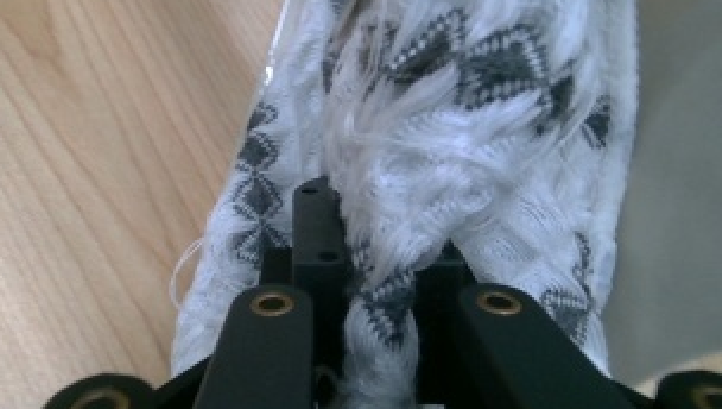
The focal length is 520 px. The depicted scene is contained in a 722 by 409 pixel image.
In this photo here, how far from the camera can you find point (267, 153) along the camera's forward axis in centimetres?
9.4

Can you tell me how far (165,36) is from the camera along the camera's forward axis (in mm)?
117

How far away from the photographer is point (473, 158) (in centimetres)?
8.1

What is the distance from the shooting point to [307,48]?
93mm

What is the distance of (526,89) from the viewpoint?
0.271ft

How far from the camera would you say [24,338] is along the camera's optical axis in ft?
0.30

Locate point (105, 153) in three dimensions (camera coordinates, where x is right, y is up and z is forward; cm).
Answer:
(-5.5, 1.1, 10.6)

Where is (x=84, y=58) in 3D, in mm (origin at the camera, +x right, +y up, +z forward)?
(-62, 33, 109)

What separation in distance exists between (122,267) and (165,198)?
17 mm

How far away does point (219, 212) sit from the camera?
0.09 metres

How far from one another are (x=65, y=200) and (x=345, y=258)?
62 mm

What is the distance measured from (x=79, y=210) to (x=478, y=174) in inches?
3.09

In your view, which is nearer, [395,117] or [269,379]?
[269,379]

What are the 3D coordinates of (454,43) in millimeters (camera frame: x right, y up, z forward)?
(14, 25, 80)

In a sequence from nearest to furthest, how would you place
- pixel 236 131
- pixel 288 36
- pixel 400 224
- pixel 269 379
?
pixel 269 379
pixel 400 224
pixel 236 131
pixel 288 36

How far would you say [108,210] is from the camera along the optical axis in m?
0.10

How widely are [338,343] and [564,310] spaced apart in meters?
0.04

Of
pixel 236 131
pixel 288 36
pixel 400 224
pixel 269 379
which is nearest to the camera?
pixel 269 379

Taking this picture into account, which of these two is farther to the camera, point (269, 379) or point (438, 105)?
point (438, 105)

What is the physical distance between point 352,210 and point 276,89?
0.100ft

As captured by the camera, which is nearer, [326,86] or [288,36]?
[326,86]

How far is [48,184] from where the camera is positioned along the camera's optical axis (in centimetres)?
10.0

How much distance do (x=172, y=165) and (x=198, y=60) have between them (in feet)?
0.09
